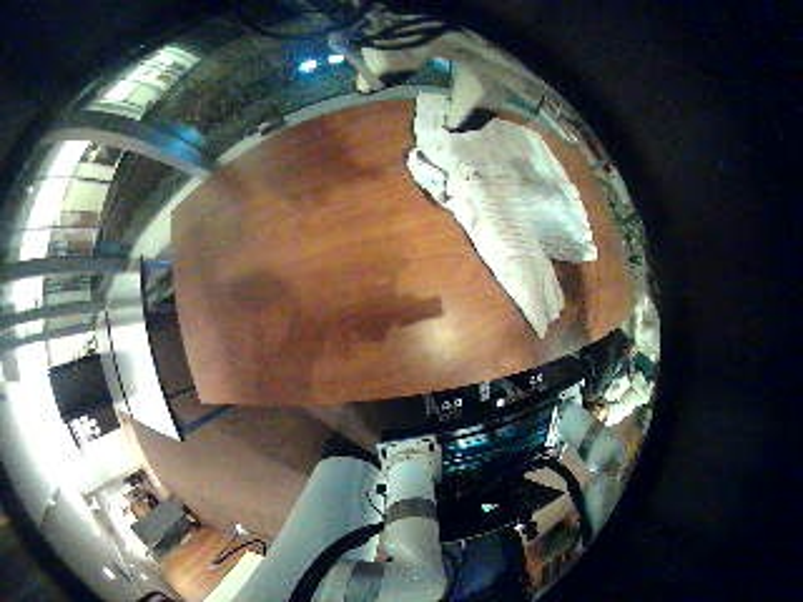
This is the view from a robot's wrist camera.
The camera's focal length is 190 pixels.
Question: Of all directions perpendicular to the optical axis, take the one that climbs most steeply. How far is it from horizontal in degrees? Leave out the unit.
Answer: 6

